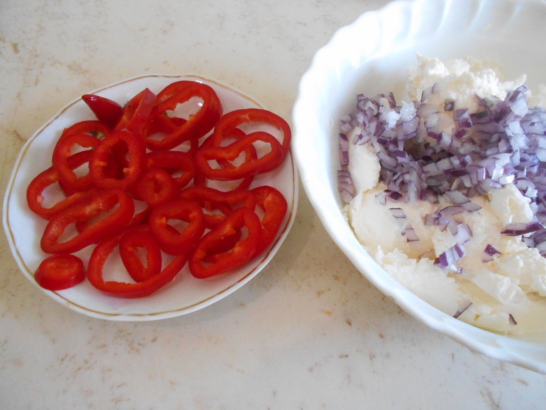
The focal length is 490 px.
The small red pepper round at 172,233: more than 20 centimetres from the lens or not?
yes
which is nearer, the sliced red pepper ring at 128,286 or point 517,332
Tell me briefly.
point 517,332
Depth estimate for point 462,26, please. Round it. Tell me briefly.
About 32 centimetres.
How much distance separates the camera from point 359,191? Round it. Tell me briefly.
Somewhere near 29 centimetres.
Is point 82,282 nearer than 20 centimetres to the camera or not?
no
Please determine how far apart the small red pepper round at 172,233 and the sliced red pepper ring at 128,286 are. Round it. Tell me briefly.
Just about 4 centimetres.
